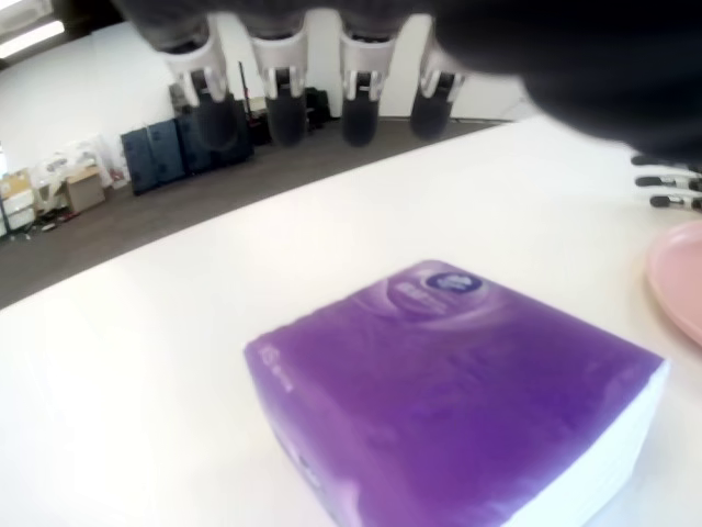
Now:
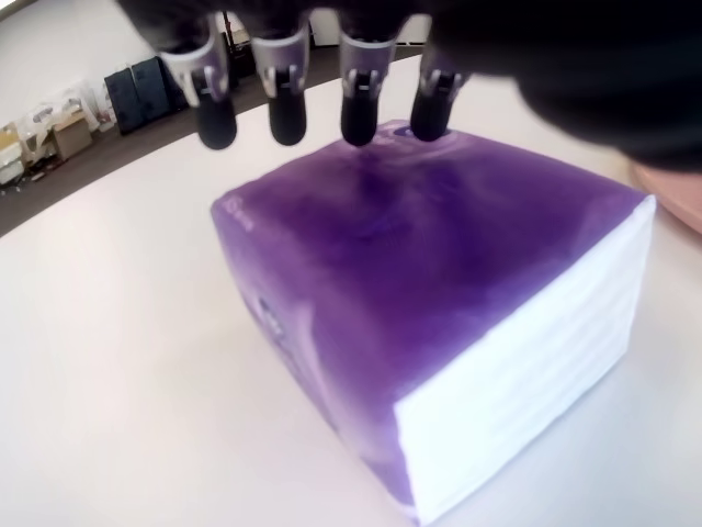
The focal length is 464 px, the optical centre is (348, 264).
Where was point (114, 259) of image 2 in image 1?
[135, 354]
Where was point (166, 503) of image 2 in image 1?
out of view
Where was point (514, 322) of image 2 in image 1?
[536, 502]
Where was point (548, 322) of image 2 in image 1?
[564, 492]
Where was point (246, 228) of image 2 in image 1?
[285, 389]
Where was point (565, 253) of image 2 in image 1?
[585, 435]
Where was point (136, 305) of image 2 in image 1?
[160, 410]
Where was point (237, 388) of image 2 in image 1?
[267, 509]
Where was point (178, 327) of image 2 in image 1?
[205, 441]
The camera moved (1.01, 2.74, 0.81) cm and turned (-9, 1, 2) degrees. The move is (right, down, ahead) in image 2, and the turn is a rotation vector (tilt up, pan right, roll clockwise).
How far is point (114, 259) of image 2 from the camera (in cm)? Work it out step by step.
Same point in image 1: (135, 354)
Lens distortion: too large to triangulate
Estimated depth ≈ 30.9 cm
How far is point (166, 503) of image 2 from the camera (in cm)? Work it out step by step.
Same point in image 1: out of view, so can't triangulate
Estimated depth ≈ 13.1 cm
